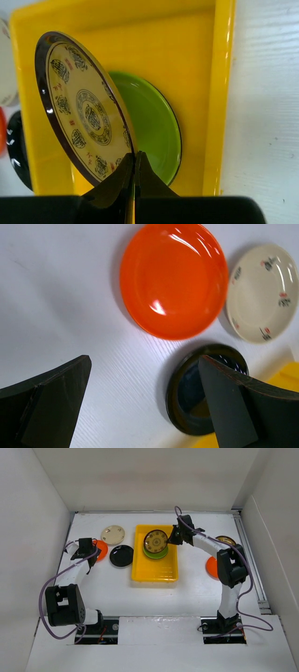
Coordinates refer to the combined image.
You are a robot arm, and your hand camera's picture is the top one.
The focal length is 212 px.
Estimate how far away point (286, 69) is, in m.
0.168
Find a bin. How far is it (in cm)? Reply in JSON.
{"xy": [223, 80], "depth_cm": 13.9}
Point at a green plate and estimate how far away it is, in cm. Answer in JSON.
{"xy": [156, 129], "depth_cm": 22.6}
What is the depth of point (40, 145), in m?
0.283
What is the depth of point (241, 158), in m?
0.201
